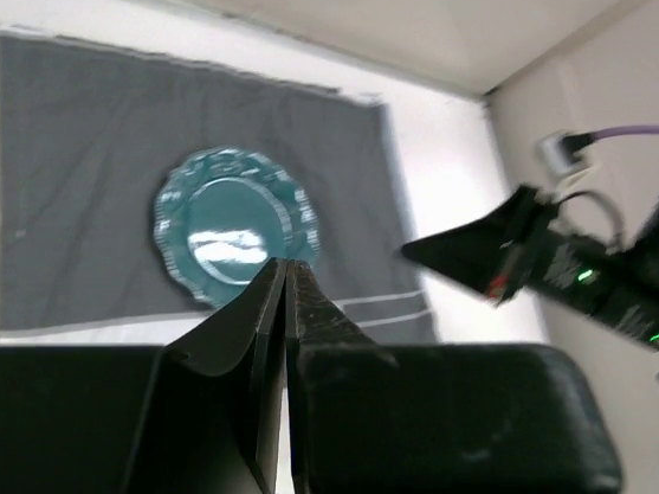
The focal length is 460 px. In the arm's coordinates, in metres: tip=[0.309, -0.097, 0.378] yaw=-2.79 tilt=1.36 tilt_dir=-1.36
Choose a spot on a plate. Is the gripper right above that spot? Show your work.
Plate: at (231, 210)
Spot straight below the gripper: (92, 371)
Error right in the picture ~ 0.125 m
Error up in the picture ~ 0.191 m
Picture right, in the arm's axes = (cos(yaw), sin(yaw)) = (cos(-2.79), sin(-2.79)) = (-0.939, -0.344)
Picture up, in the arm's axes = (-sin(yaw), cos(yaw)) = (0.344, -0.939)
Move = error right * picture right + error up * picture up = 0.125 * (-0.939, -0.344) + 0.191 * (0.344, -0.939) = (-0.052, -0.222) m
Goal = tip + move = (0.309, -0.097) + (-0.052, -0.222) = (0.257, -0.319) m
Length of the move = sqrt((-0.052)**2 + (-0.222)**2) = 0.228 m
Lined up (within 0.02 m)? 0.228 >= 0.02, so no
